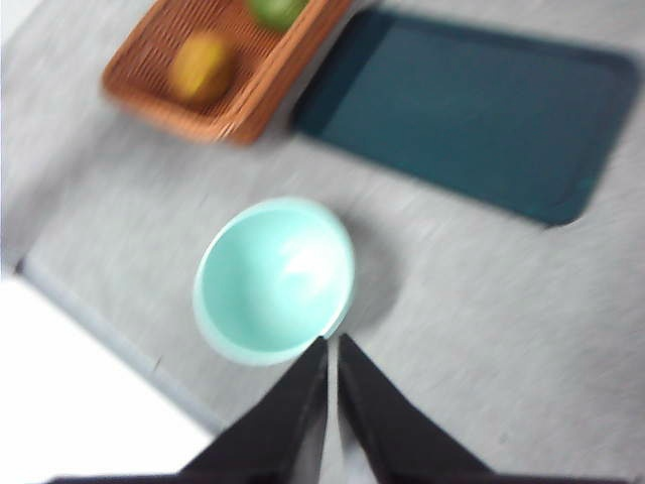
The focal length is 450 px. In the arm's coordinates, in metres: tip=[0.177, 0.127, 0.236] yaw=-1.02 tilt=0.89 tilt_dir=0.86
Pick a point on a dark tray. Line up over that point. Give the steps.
Dark tray: pixel (474, 115)
Spot straight below the gripper: (440, 422)
Gap right in the image: about 0.053 m
Gap up in the image: about 0.240 m
Image right, in the arm's axes = (cos(yaw), sin(yaw)) = (cos(-1.02), sin(-1.02)) = (0.523, -0.852)
Image up, in the arm's axes = (-sin(yaw), cos(yaw)) = (0.852, 0.523)
Move = gap right * image right + gap up * image up = 0.053 * (0.523, -0.852) + 0.240 * (0.852, 0.523) = (0.232, 0.080) m
Goal = tip + move = (0.177, 0.127) + (0.232, 0.080) = (0.409, 0.207) m
Length of the move = sqrt(0.232^2 + 0.080^2) = 0.245 m
Already lined up (within 0.02 m)? 0.245 >= 0.02, so no
